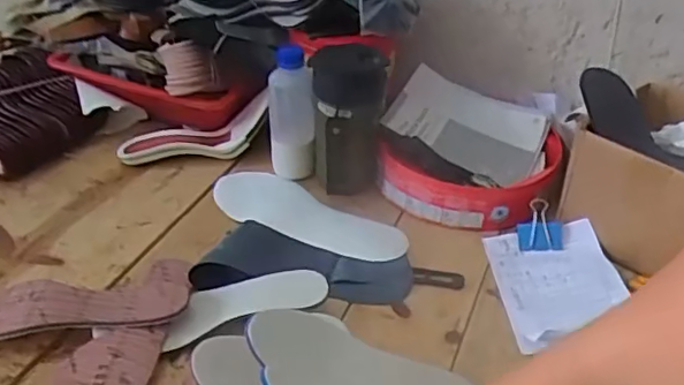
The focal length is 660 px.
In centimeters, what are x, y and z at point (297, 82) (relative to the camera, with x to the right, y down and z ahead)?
(-5.4, -13.3, 79.5)

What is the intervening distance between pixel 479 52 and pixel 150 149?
475mm

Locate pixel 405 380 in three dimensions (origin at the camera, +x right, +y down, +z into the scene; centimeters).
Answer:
(5.6, 16.5, 57.7)

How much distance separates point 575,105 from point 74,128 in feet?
2.261

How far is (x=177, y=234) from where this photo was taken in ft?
2.528

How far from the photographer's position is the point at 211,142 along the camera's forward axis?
0.909 meters

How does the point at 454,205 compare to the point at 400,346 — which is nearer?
the point at 400,346

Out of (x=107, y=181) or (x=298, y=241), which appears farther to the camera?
(x=107, y=181)

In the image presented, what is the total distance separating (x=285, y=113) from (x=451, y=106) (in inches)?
9.63

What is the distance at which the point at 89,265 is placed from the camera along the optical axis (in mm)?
741

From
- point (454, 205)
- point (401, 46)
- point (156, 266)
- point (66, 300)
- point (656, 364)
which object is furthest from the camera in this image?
point (401, 46)

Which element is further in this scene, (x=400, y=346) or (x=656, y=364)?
(x=400, y=346)

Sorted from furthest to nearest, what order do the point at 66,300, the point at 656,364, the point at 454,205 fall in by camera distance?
the point at 454,205 > the point at 66,300 > the point at 656,364

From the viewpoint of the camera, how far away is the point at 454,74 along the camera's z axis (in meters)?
0.936

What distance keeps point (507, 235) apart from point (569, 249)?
7.3cm

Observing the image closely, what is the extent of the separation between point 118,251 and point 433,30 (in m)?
0.494

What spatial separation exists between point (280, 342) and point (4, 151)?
517 mm

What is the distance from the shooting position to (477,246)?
32.42 inches

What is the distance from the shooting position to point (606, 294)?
2.310ft

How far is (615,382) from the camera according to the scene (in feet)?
0.908

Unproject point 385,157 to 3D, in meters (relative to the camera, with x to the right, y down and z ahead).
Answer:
(0.054, -0.044, 0.820)

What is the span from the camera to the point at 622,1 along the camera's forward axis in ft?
2.781

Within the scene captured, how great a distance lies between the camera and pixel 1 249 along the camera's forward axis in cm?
76.0
